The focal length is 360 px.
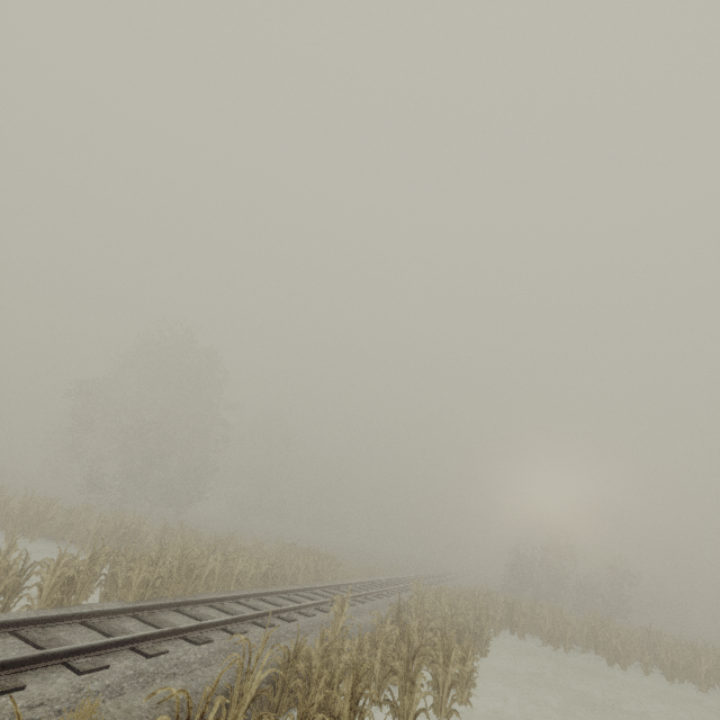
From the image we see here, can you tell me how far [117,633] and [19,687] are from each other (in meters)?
2.47

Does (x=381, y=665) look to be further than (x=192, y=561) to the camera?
No

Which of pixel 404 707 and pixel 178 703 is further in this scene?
pixel 404 707

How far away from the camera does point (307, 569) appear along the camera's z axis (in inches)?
723

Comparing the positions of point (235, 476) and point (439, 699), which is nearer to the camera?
point (439, 699)

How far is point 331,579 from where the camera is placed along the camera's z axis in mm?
20875

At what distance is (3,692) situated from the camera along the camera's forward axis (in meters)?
4.63

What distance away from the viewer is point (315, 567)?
64.8 ft

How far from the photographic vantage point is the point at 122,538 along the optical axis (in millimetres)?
16844

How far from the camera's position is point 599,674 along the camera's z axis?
16.2m

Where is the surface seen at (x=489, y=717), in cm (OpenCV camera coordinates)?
(355, 976, 984)

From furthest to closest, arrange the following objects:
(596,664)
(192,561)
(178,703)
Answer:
(596,664)
(192,561)
(178,703)

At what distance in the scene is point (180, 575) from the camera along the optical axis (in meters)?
11.0

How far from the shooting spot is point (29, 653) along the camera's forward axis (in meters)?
5.29

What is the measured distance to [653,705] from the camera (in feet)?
45.2

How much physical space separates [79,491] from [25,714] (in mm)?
31631

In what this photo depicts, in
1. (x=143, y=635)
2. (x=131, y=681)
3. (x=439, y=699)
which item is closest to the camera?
(x=131, y=681)

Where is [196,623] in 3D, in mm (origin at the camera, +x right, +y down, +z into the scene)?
(-3618, 5831, 7957)

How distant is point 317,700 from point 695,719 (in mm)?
16545

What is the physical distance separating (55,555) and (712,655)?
31554mm

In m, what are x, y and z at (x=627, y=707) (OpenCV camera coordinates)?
(9.68, 12.58, 13.05)

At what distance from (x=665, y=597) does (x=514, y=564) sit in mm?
27688
